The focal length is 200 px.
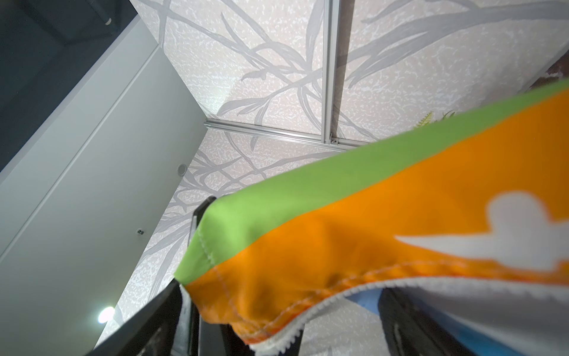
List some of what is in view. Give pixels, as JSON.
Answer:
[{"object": "white zipper tape", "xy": [319, 305]}, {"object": "orange-and-green hem", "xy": [338, 240]}]

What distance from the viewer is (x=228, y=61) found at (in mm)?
619

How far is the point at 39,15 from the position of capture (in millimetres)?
1618

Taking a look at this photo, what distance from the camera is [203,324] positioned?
0.101 meters

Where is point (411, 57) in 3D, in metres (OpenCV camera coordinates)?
(0.298, -0.254, 0.446)

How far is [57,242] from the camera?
54.04 inches

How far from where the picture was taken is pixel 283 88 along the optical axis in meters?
0.638

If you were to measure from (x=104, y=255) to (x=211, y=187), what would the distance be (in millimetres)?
1592

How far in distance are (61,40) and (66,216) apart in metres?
1.494

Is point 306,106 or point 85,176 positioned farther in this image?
point 85,176

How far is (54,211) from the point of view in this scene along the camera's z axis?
1.321 metres

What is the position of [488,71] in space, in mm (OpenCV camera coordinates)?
(441, -211, 418)

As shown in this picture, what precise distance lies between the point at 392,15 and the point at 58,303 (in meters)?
2.395

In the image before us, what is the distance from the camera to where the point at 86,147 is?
1.421 meters

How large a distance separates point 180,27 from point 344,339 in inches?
36.29

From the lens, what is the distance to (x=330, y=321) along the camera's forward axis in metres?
0.554

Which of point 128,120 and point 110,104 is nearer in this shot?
point 110,104

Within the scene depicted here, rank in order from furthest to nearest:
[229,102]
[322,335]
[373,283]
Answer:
[229,102] → [322,335] → [373,283]
